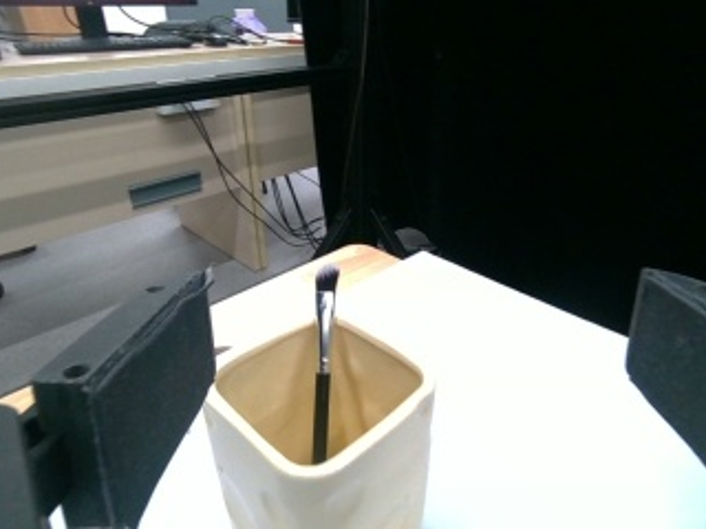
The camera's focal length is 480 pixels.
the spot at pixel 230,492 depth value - 21.8 centimetres
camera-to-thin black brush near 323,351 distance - 23.5 centimetres
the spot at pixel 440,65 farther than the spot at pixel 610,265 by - 19.7 centimetres
